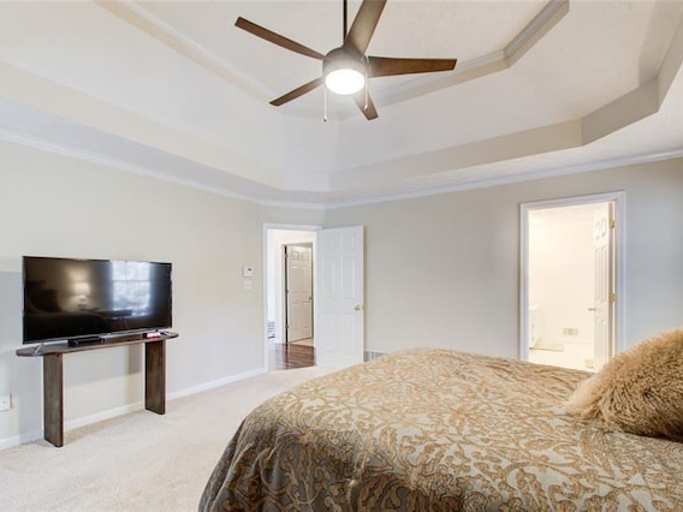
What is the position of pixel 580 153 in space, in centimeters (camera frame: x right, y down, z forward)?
(220, -95, 331)

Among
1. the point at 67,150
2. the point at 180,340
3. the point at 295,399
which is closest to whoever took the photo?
the point at 295,399

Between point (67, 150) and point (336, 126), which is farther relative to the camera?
point (336, 126)

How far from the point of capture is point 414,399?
147 cm

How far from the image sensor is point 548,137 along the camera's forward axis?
3277 millimetres

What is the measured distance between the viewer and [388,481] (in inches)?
42.6

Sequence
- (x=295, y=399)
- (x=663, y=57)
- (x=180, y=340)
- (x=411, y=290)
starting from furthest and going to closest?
(x=411, y=290) → (x=180, y=340) → (x=663, y=57) → (x=295, y=399)

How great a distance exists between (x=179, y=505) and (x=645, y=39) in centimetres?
406

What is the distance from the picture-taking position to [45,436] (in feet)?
9.16

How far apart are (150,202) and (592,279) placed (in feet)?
23.1

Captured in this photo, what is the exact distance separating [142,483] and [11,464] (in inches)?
42.1

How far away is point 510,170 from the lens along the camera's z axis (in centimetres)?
377

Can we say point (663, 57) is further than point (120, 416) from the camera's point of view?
No

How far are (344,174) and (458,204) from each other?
146 centimetres

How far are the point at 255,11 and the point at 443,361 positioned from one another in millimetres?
2640

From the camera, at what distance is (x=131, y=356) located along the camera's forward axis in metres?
3.50

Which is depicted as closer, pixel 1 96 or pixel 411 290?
pixel 1 96

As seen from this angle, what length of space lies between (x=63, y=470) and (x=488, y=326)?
4050 millimetres

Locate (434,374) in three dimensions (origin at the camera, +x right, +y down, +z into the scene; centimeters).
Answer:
(48, 62, 185)

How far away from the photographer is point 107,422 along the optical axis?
125 inches

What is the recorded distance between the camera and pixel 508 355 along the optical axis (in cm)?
397

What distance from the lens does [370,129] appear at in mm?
3939

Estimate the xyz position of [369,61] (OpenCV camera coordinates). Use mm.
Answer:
(157, -1089, 1981)
